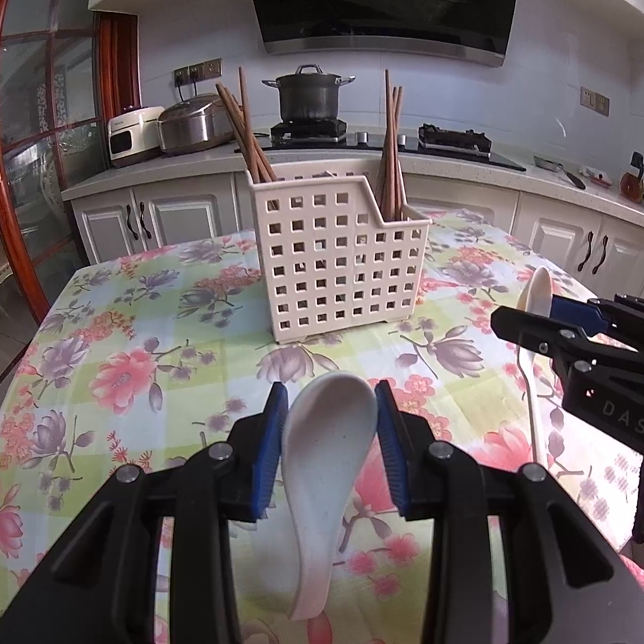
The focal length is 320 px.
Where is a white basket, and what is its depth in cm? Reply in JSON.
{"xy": [336, 268], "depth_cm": 25.9}
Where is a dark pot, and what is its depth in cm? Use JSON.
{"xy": [308, 96], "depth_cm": 78.9}
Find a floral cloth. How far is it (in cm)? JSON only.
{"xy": [153, 349], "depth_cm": 28.5}
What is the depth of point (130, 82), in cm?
101.4
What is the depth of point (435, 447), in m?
0.077
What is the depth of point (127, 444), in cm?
19.7
